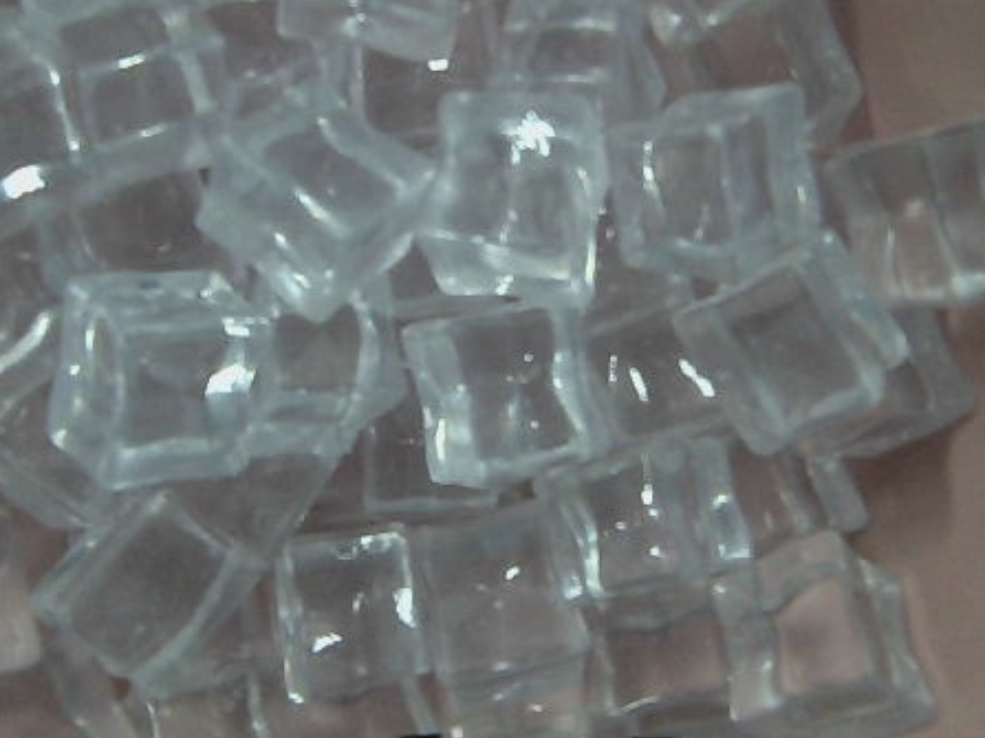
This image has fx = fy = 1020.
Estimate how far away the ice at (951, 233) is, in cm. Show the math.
Actual size ~ 2.5 cm
Opposite edges: (924, 132), (971, 304)
Size in pixels = sqrt((971 - 924)**2 + (304 - 132)**2) = 178 px
Distance = focal length * actual size / size in pixels = 1020 * 2.5 / 178 = 14.3 cm
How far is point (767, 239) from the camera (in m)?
0.148
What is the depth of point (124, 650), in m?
0.152
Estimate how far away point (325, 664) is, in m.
0.155
